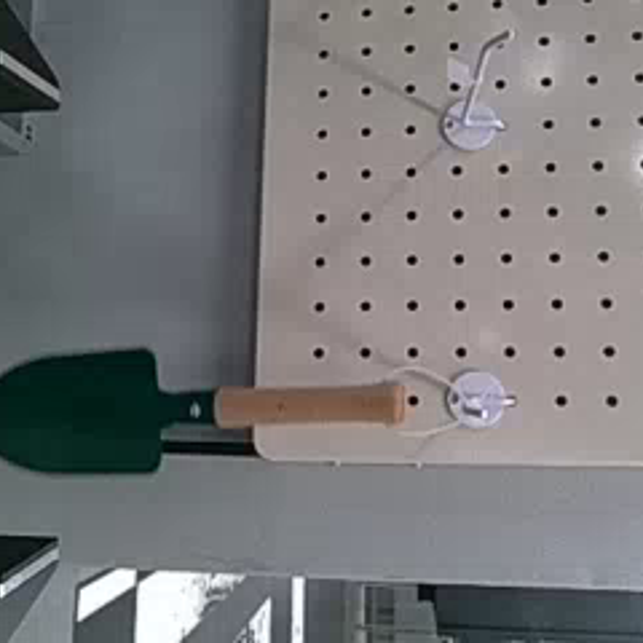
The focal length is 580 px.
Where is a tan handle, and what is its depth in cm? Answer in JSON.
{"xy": [371, 405], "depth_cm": 26.3}
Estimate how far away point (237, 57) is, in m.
0.427
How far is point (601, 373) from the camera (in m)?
0.340
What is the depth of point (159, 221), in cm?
41.6
